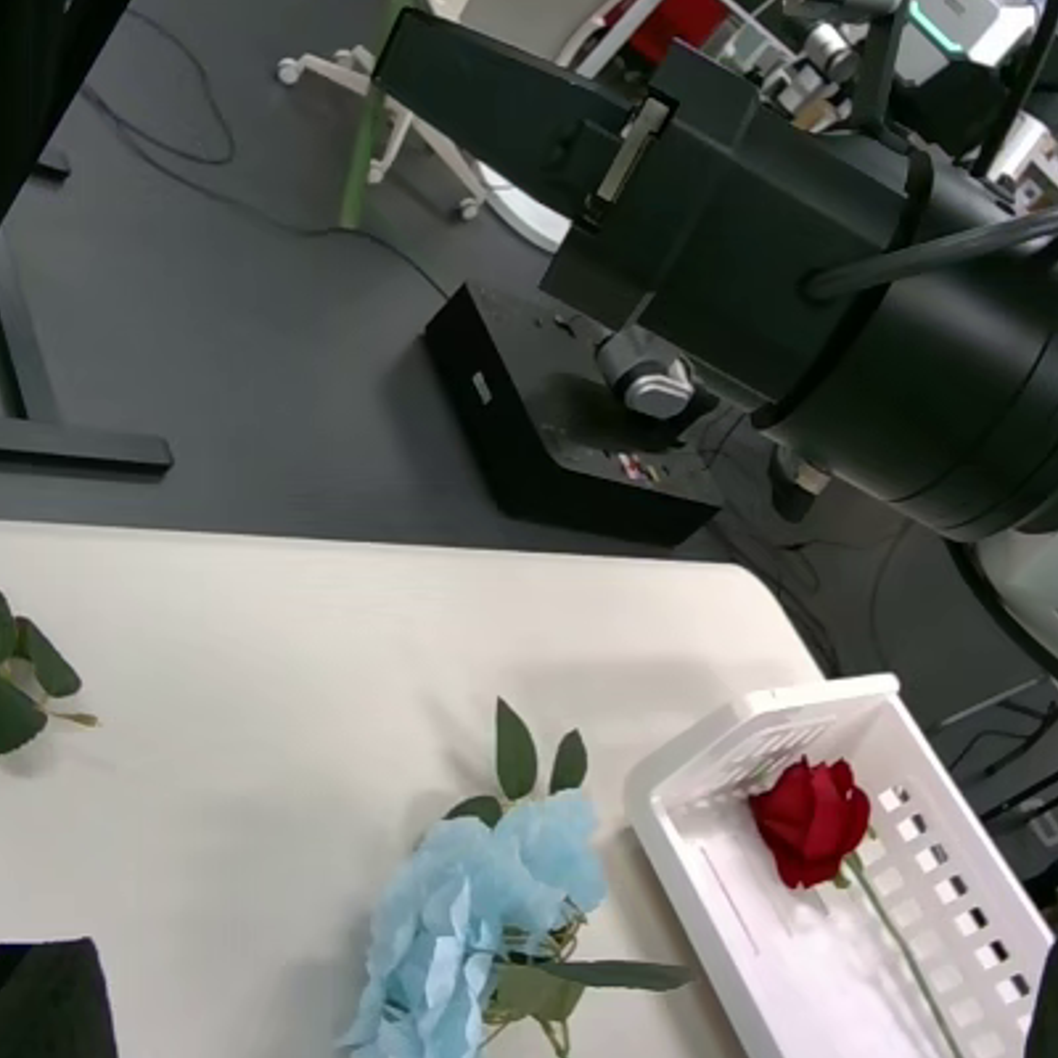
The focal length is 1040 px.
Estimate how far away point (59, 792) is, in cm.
43.7
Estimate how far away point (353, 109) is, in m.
3.32
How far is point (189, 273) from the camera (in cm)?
212.7
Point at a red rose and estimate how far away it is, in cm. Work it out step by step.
Location: (808, 823)
Endpoints: (789, 767), (840, 868)
Apparent size = √((840 - 789)² + (868 - 767)²) = 113 px
True size ≈ 7.7 cm
Depth = focal length · true size / apparent size = 1040 · 7.7 / 113 = 70.9 cm
